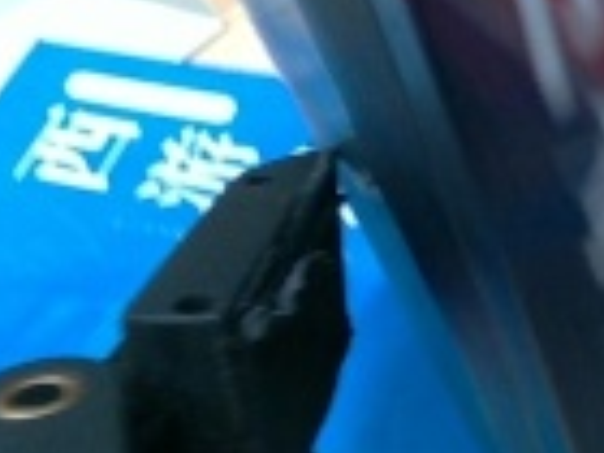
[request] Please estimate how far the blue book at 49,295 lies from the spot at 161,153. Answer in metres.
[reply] About 0.047 metres
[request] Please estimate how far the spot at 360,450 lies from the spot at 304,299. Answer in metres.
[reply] About 0.098 metres
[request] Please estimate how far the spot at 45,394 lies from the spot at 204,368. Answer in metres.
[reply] About 0.013 metres
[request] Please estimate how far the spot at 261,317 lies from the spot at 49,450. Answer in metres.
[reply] About 0.019 metres
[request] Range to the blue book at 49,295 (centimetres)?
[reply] About 22.7 centimetres
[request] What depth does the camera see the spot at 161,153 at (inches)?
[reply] About 10.0 inches
